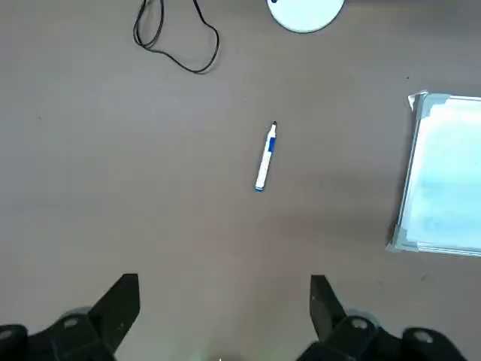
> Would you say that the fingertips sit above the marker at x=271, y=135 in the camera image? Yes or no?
no
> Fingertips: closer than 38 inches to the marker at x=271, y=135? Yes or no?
yes
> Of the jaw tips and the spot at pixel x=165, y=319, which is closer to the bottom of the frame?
the spot at pixel x=165, y=319
